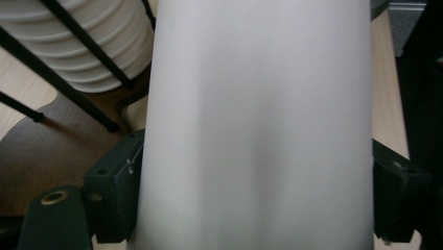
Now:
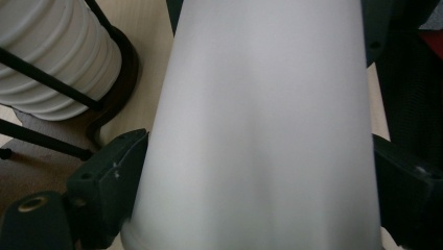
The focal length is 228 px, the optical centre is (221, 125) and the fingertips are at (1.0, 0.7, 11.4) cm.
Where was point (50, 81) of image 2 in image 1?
[97, 51]
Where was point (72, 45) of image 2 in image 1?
[122, 22]
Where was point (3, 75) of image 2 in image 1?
[60, 38]
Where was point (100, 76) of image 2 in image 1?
[139, 55]
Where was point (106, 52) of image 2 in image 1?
[146, 35]
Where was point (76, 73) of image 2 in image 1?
[120, 48]
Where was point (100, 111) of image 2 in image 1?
[131, 90]
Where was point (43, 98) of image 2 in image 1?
[85, 67]
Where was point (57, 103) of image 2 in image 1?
[96, 75]
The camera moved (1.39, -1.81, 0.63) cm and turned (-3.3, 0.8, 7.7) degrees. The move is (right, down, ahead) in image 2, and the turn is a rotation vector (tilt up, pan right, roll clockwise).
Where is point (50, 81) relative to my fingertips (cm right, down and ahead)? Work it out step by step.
Match in image 1: (97, 51)
Lens distortion: small
Without the rotation = (97, 51) rotated by (3.3, -0.8, -7.7) degrees = (81, 54)
Disparity in x = 81 - 50 = 31 px
Pixels from centre = 81 - 221 = -140 px
Depth = (focal length × move right - pixels from centre × move ahead) / disparity = (228 × 1.39 - (-140) × 0.63) / 31 = (316.92 - (-88.2)) / 31 = 405.12 / 31 = 13.1 cm
Right of the camera ≈ -10.0 cm
Down from the camera ≈ -2.6 cm
Offset = (right, down, depth) - fingertips = (-10.0, -2.6, 13.1) - (1.0, 0.7, 11.4) = (-11.0, -3.3, 1.7) cm
Would closing now pinch that exact spot? no
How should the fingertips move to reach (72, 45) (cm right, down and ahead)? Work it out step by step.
Match in image 1: (122, 22)
Lens distortion: small
Without the rotation = (122, 22) rotated by (3.3, -0.8, -7.7) degrees = (101, 20)
Disparity in x = 101 - 72 = 29 px
Pixels from centre = 101 - 221 = -120 px
Depth = (focal length × move right - pixels from centre × move ahead) / disparity = (228 × 1.39 - (-120) × 0.63) / 29 = (316.92 - (-75.6)) / 29 = 392.52 / 29 = 13.5 cm
Right of the camera ≈ -8.9 cm
Down from the camera ≈ -4.9 cm
Offset = (right, down, depth) - fingertips = (-8.9, -4.9, 13.5) - (1.0, 0.7, 11.4) = (-9.9, -5.6, 2.1) cm
Would closing now pinch that exact spot? no
